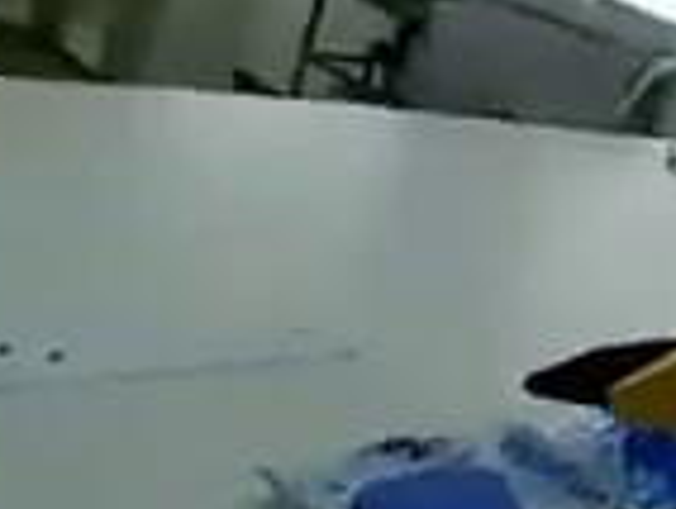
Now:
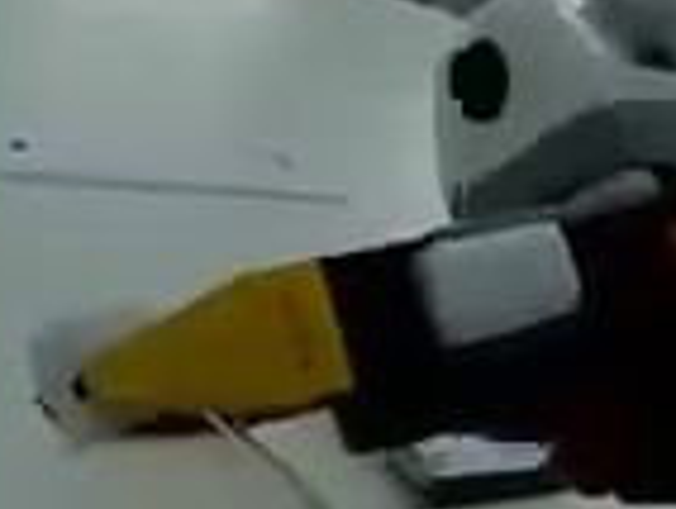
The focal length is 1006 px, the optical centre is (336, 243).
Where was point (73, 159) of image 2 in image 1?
[106, 360]
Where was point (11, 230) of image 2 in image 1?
[44, 430]
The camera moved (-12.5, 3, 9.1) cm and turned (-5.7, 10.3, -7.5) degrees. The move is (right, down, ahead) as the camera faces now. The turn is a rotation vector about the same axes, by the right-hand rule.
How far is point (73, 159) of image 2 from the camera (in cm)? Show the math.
Same point in image 1: (106, 360)
Lens distortion: small
Corrected for the turn = (106, 360) rotated by (5.7, -10.3, 7.5) degrees = (-100, 218)
Shift in x = -100 − 73 = -173 px
Pixels from centre = -100 − 336 = -436 px
Depth = (focal length × move right − pixels from centre × move ahead) / shift = (1006 × (-12.5) − (-436) × 9.1) / (-173) = (-12575 − (-3967.6)) / (-173) = -8607.4 / (-173) = 49.8 cm
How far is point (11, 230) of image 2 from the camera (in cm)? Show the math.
Same point in image 1: (44, 430)
Lens distortion: too large to triangulate
Depth ≈ 40.9 cm
